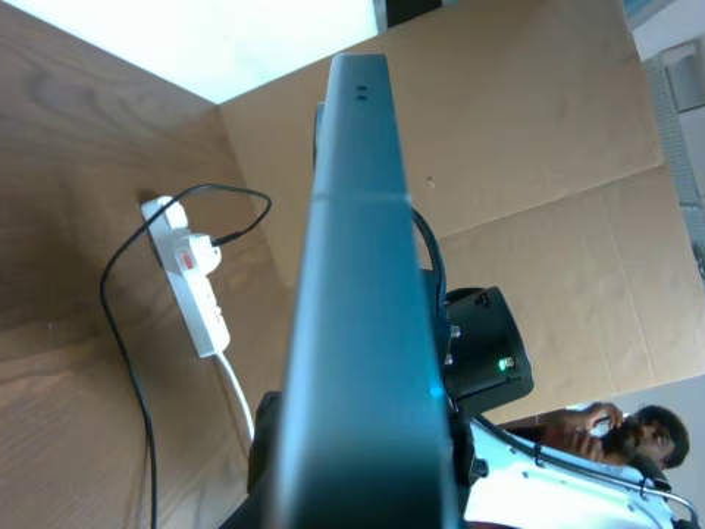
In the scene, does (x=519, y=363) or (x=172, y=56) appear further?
(x=172, y=56)

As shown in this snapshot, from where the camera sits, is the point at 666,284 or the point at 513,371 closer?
the point at 513,371

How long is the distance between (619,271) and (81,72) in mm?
924

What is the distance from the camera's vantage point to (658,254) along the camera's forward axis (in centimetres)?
89.2

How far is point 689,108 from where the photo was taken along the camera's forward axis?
305.5 centimetres

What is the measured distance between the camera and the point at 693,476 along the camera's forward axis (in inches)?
141.52

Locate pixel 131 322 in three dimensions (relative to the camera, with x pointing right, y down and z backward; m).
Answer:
(-0.229, 0.060, -0.489)

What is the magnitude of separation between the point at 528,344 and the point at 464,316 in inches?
28.49

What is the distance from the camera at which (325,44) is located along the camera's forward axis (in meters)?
0.887

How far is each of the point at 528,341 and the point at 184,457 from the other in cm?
68.7

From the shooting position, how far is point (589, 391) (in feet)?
3.055

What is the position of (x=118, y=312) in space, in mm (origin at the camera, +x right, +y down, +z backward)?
(-235, 48, -473)

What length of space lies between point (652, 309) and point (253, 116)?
0.872 m

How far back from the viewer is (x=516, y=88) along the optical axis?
0.886 m

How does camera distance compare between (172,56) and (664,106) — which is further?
(664,106)

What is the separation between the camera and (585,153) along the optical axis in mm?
885

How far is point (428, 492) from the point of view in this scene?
51mm
